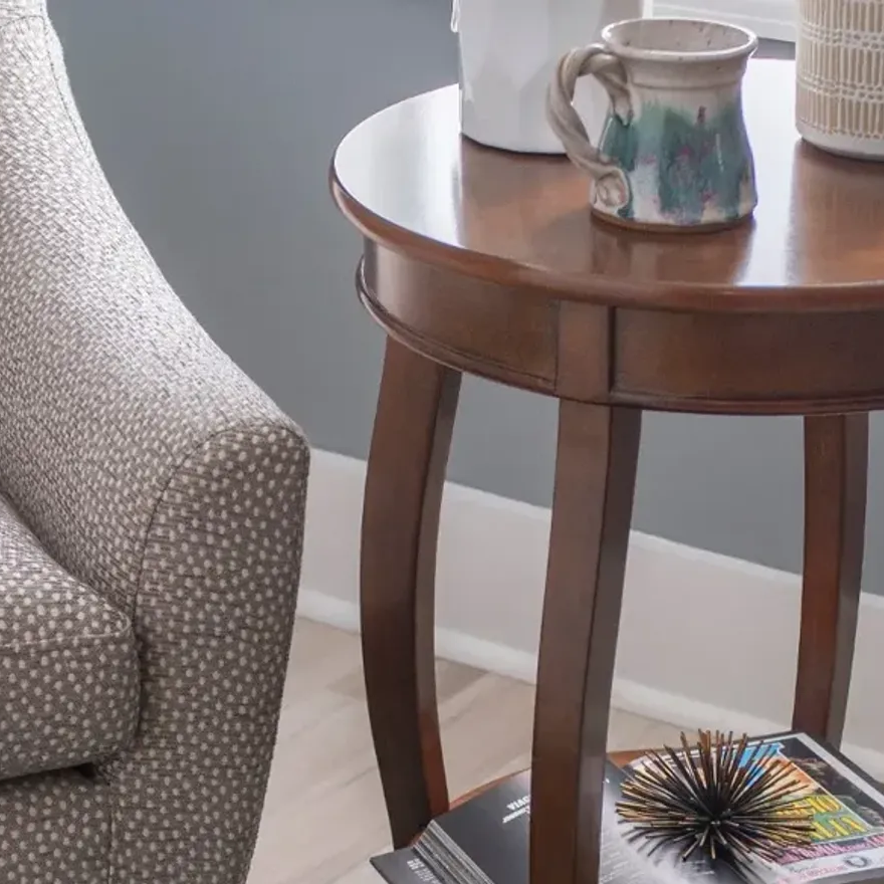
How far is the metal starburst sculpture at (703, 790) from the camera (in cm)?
297.0
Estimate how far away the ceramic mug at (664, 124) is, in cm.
262.8
